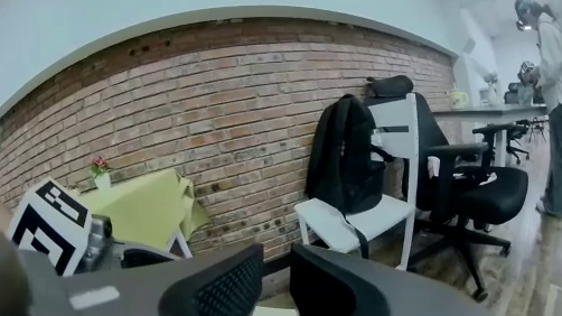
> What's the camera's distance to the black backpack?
roughly 67.3 cm
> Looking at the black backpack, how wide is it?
roughly 34.4 cm
